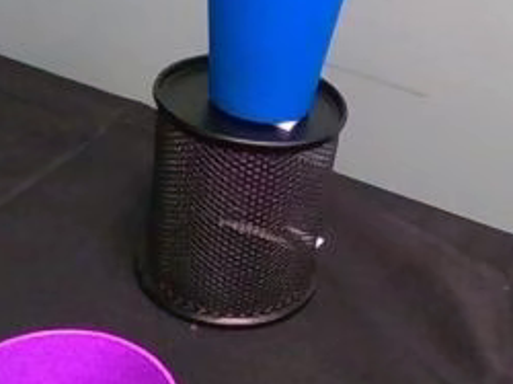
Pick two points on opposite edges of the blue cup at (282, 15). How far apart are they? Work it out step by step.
Actual span ≈ 5.2 cm
Edges: (208, 4), (338, 24)
Span in pixels = sqrt((338 - 208)^2 + (24 - 4)^2) = 132 px
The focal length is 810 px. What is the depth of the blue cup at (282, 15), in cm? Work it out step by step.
Distance = focal length * actual span / span in pixels = 810 * 5.2 / 132 = 31.9 cm
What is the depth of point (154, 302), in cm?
37.4
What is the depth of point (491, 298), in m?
0.422
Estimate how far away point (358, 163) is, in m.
0.821
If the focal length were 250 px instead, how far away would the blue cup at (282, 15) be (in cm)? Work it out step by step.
Distance = focal length * actual span / span in pixels = 250 * 5.2 / 132 = 9.8 cm
